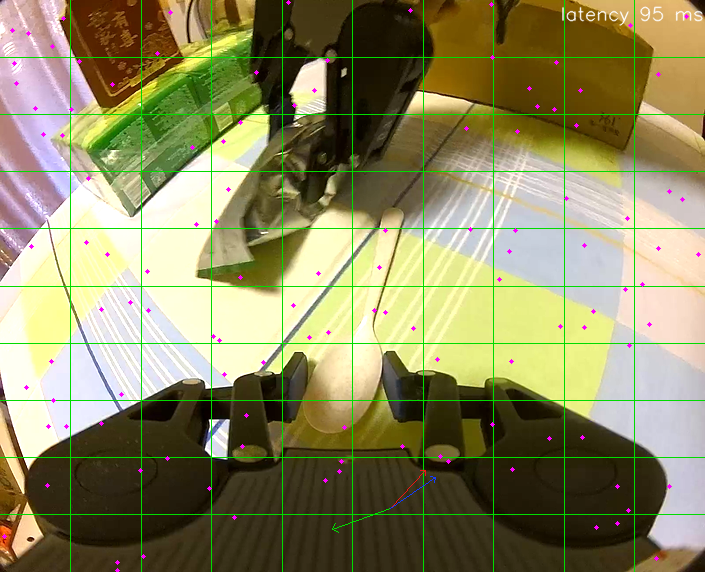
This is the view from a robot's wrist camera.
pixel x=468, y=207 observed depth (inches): 8.9
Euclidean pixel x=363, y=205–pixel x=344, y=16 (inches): 5.5
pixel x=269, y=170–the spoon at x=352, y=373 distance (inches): 5.3
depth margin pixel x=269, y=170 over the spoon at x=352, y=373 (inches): 1.5
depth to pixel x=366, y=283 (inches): 7.9
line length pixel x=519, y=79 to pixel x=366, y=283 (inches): 10.8
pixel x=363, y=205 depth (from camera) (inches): 9.5
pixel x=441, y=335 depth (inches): 6.9
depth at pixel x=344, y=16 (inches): 4.8
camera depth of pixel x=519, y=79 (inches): 10.2
